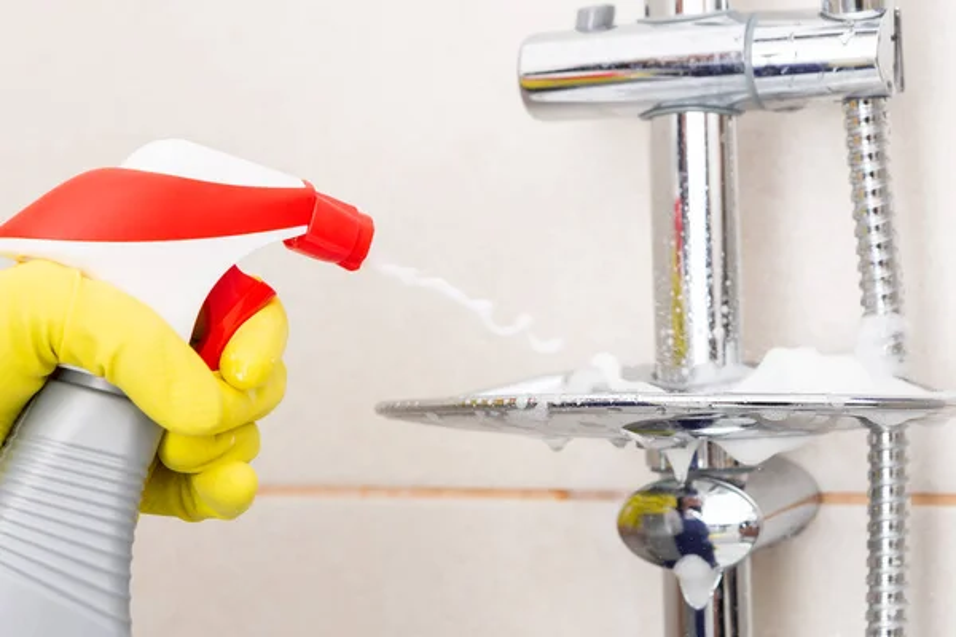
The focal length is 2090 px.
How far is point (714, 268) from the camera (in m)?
0.69
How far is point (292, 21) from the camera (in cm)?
84.0
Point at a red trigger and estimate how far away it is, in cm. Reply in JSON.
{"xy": [230, 311], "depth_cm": 61.6}
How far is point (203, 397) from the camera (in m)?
0.60
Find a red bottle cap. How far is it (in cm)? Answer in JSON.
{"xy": [335, 234], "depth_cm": 64.2}
